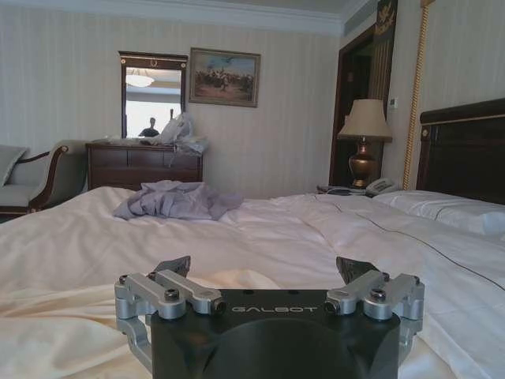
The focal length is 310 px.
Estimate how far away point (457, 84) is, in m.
1.868
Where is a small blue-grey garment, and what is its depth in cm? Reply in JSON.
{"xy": [166, 199], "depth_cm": 121.1}
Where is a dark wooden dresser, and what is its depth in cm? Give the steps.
Location: (120, 166)
Edge pixels: (88, 165), (201, 167)
Span in pixels = sqrt((201 - 88)**2 + (167 - 165)**2) = 113 px
Physical span ~ 111.6 cm
Distance = focal length * physical span / span in pixels = 310 * 111.6 / 113 = 306.2 cm
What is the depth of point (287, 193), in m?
3.841
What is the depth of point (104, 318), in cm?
46.3
